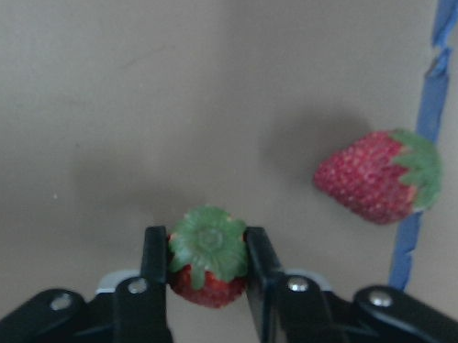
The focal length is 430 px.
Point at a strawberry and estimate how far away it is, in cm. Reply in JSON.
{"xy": [385, 176], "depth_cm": 13.6}
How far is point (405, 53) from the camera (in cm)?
15.0
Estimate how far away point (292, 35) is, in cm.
14.3
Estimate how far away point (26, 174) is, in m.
0.148
